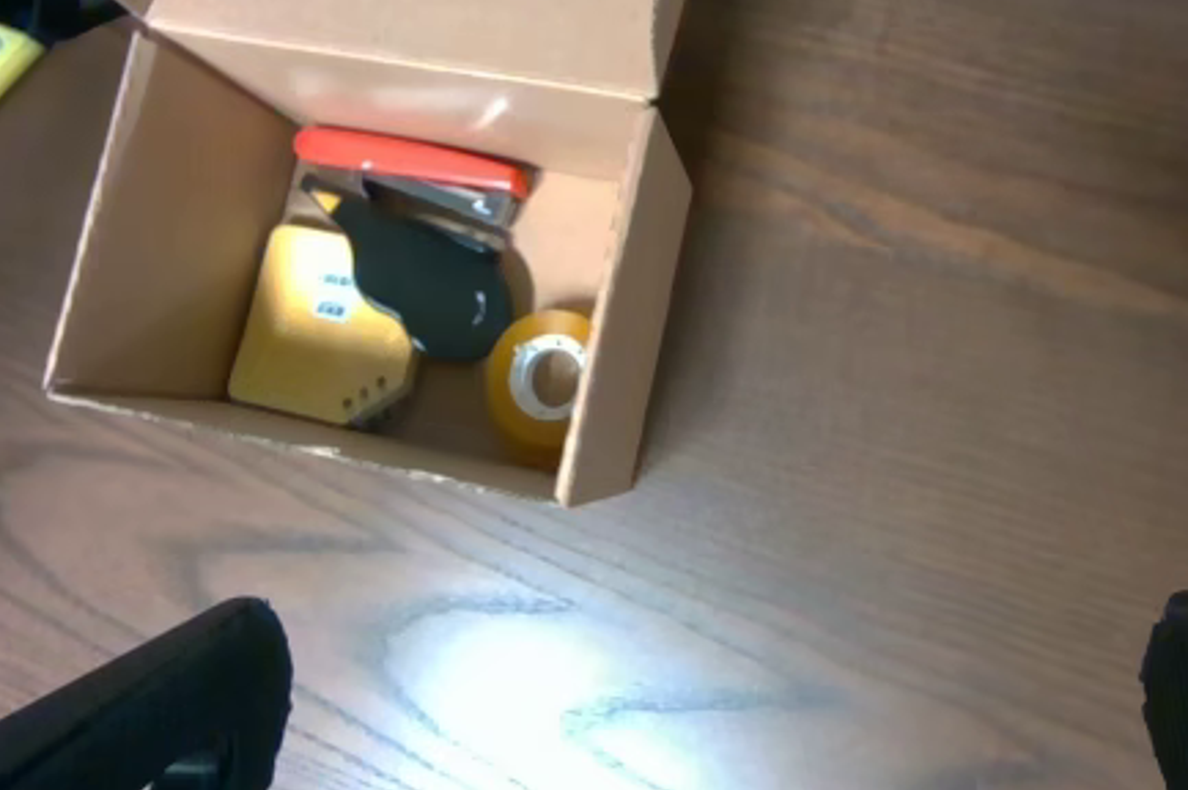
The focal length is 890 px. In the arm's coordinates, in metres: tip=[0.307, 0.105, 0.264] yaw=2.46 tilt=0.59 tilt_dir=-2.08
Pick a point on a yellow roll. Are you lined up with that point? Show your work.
Yellow roll: pixel (552, 333)
Going straight down, the gripper lands at: (786, 530)
Gap right in the picture: about -0.094 m
Gap up in the picture: about 0.079 m
Picture right, in the arm's axes = (cos(yaw), sin(yaw)) = (cos(2.46), sin(2.46)) = (-0.777, 0.630)
Picture up, in the arm's axes = (-sin(yaw), cos(yaw)) = (-0.630, -0.777)
Move = gap right * picture right + gap up * picture up = -0.094 * (-0.777, 0.630) + 0.079 * (-0.630, -0.777) = (0.023, -0.121) m
Target = tip + move = (0.307, 0.105) + (0.023, -0.121) = (0.330, -0.016) m
Length of the move = sqrt(0.023^2 + (-0.121)^2) = 0.123 m
Lined up (within 0.02 m)? 0.123 >= 0.02, so no
